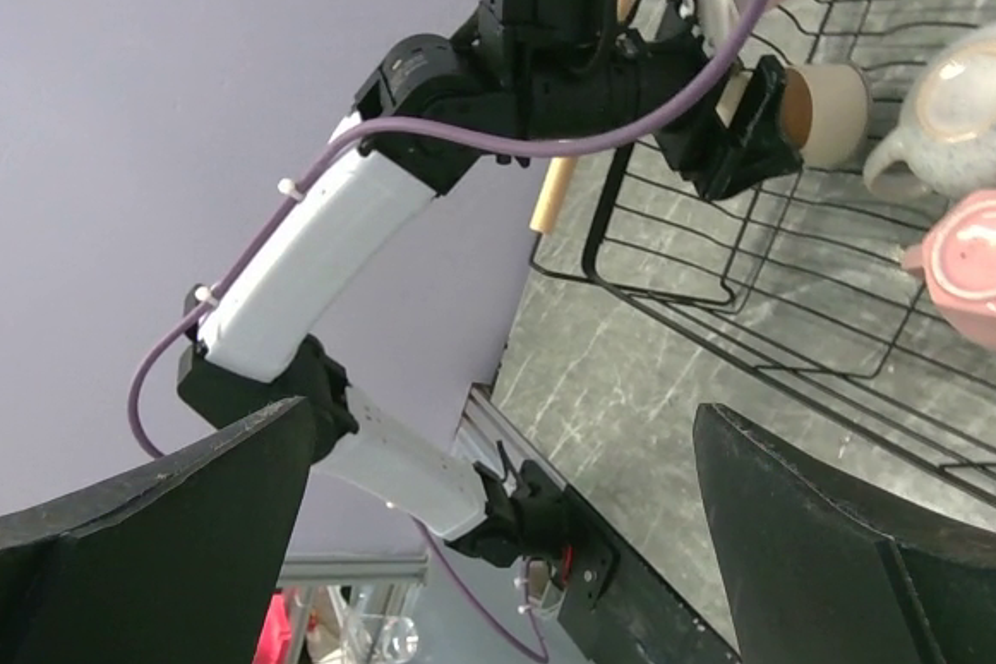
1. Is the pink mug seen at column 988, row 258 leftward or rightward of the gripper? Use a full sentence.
The pink mug seen at column 988, row 258 is positioned to the gripper's right.
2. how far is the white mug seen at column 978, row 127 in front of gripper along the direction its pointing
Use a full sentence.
The along-axis distance from the fingertips to the white mug seen at column 978, row 127 works out to 218 mm.
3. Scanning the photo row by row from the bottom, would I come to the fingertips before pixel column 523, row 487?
No.
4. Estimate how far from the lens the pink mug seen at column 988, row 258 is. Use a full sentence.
In this image, the depth of the pink mug seen at column 988, row 258 is roughly 301 mm.
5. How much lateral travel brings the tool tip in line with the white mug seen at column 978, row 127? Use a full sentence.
The lateral shift required before the jaws line up with the white mug seen at column 978, row 127 is 235 mm to the right.
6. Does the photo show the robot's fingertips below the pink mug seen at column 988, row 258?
Yes.
